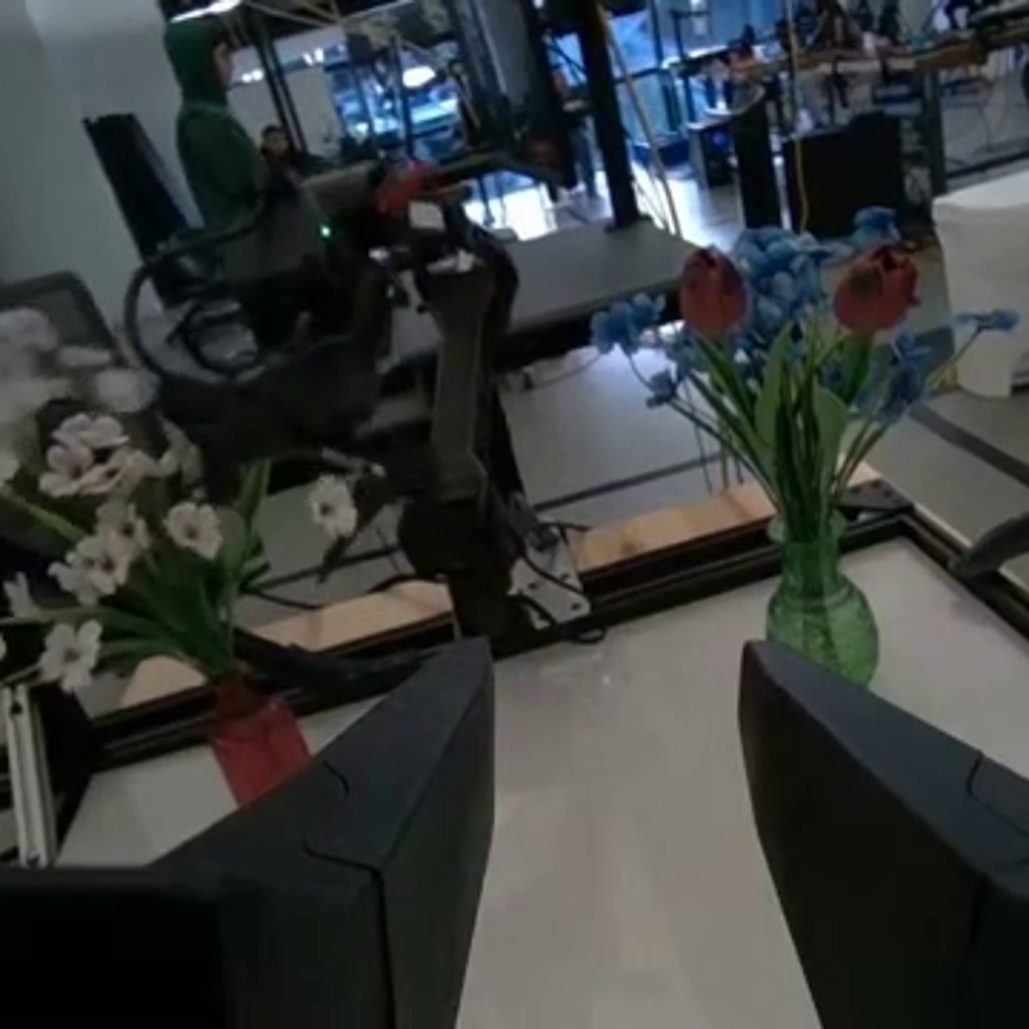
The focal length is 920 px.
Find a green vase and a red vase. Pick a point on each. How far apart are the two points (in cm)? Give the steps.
Green vase: at (818, 618), depth ≈ 60.9 cm
Red vase: at (258, 744), depth ≈ 59.7 cm
Offset across the image ≈ 37.7 cm
Depth offset = 60.9 − 59.7 = 1.2 cm
Total distance = √(offset across the image² + depth offset²) = √(37.7² + 1.2²) = 37.7 cm
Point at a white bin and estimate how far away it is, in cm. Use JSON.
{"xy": [1016, 224], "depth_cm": 275.7}
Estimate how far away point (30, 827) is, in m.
0.68
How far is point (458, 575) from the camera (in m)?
0.76
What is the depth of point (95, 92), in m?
5.13
